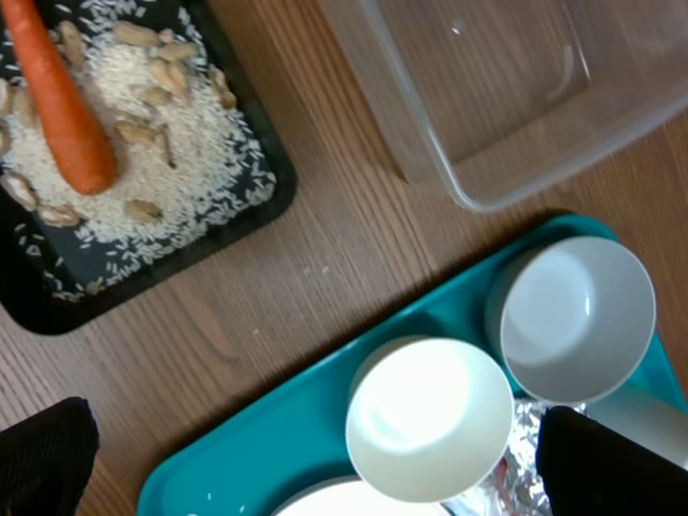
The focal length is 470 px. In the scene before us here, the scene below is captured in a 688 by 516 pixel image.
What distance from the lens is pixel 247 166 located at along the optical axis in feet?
1.01

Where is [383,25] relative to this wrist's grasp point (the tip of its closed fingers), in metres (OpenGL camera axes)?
(0.025, 0.143, -0.124)

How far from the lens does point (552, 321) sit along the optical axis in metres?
0.37

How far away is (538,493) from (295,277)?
0.25m

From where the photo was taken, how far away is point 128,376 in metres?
0.32

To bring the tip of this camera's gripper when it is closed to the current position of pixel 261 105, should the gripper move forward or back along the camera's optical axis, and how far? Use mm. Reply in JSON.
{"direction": "forward", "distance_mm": 184}

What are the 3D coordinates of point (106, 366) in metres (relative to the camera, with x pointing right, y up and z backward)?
(-0.164, -0.075, -0.311)

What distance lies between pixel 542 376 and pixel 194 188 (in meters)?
0.29

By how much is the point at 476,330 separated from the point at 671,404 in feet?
0.63

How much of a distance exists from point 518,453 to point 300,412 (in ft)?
0.56

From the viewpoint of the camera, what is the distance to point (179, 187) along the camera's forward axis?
29.7cm

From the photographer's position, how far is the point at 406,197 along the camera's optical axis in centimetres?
33.9

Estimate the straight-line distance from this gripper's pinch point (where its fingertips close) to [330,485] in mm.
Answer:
281

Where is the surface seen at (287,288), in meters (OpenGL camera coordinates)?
(-0.041, -0.022, -0.331)

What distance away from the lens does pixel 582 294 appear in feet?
1.23

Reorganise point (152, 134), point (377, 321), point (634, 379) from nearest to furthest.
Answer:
point (152, 134) → point (377, 321) → point (634, 379)

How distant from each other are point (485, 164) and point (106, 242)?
270mm

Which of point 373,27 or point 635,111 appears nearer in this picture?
point 373,27

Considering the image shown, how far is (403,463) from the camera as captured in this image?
349 mm

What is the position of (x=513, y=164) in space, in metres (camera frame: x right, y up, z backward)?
(0.122, 0.068, -0.342)

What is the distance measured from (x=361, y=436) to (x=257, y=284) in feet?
0.44

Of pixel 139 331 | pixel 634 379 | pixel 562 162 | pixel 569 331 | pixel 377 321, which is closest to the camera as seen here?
pixel 562 162

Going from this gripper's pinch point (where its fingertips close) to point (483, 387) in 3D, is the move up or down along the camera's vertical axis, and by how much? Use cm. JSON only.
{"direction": "down", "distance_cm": 6.1}

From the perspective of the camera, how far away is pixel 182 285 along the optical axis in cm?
31.5

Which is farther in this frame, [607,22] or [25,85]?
[607,22]

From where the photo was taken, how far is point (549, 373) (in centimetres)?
36.7

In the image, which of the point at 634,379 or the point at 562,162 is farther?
the point at 634,379
